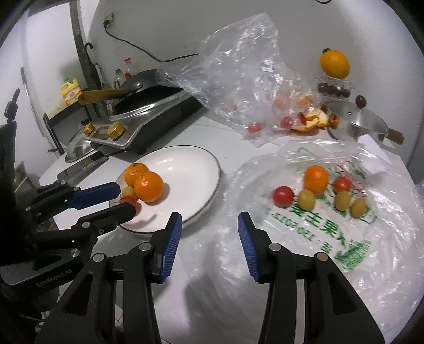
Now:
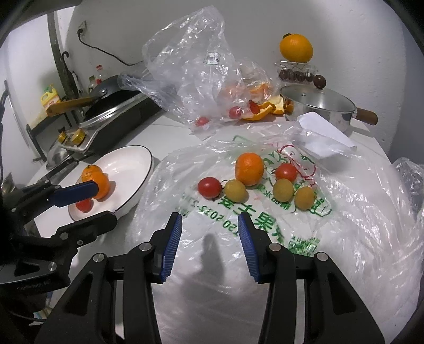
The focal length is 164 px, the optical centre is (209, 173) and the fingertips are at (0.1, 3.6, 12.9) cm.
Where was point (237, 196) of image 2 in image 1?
[309, 205]
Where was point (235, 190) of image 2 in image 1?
[309, 199]
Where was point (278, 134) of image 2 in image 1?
[343, 151]
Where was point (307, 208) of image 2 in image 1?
[359, 216]
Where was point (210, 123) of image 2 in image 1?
[264, 130]
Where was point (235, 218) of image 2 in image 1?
[308, 225]
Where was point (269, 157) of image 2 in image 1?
[328, 170]
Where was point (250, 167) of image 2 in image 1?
[320, 179]
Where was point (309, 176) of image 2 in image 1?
[362, 189]
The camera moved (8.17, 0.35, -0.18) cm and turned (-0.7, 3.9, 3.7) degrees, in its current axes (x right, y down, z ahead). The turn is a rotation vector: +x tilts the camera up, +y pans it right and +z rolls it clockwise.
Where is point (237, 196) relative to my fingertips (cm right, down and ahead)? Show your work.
Match in image 1: (309, 205)
Lens distortion: too large to triangulate
Depth ≈ 17.8 cm
Right of the camera = (x - centre x) * depth / focal length = (237 - 209) * 17.8 / 164 = 3.0 cm
Down from the camera = (y - centre y) * depth / focal length = (196 - 173) * 17.8 / 164 = 2.5 cm
From the fingertips = (right, down, depth) - fingertips = (3.0, 2.5, 17.8) - (0.1, 3.6, 12.9) = (2.9, -1.1, 4.9) cm
Between the fingers? no
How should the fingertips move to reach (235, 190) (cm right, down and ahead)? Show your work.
Match in image 1: (309, 199)
Lens distortion: too large to triangulate
Depth ≈ 17.8 cm
Right of the camera = (x - centre x) * depth / focal length = (235 - 209) * 17.8 / 164 = 2.8 cm
Down from the camera = (y - centre y) * depth / focal length = (190 - 173) * 17.8 / 164 = 1.8 cm
From the fingertips = (right, down, depth) - fingertips = (2.8, 1.8, 17.8) - (0.1, 3.6, 12.9) = (2.7, -1.8, 4.9) cm
Between the fingers? no
